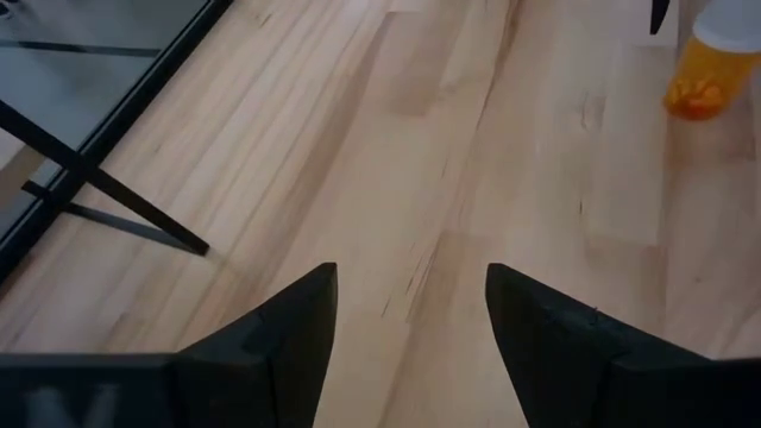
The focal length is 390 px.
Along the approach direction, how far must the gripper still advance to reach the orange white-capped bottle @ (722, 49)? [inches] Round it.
approx. 6 in

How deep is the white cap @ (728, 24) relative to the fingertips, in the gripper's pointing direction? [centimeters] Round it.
approx. 16 cm

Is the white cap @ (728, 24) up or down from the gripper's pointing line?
up

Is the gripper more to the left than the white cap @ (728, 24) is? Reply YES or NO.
YES

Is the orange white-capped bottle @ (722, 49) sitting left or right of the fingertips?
right

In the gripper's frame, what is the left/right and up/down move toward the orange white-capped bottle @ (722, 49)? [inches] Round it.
8 in right, then 3 in up

